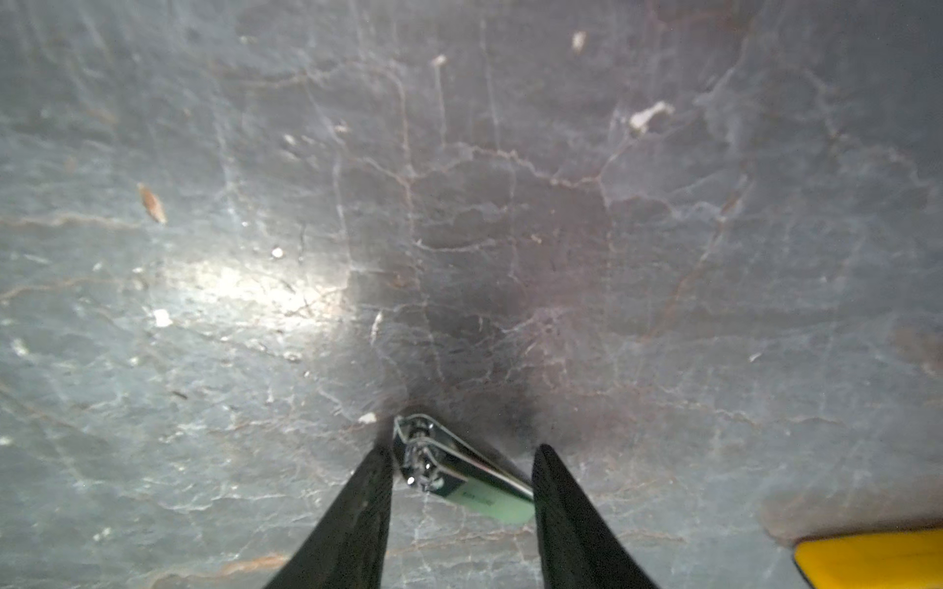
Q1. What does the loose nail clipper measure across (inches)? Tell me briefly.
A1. 0.6 in wide.

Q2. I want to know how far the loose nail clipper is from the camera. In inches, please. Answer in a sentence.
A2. The depth is 3.7 in.

